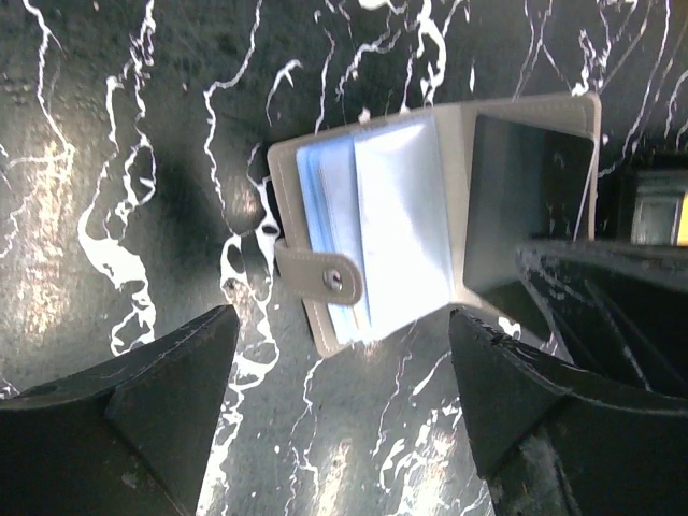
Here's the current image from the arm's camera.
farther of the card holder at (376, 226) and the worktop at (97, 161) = card holder
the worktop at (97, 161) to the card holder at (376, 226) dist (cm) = 11.5
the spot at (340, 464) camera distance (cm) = 24.5
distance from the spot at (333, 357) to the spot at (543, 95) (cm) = 17.7
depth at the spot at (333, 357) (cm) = 22.1
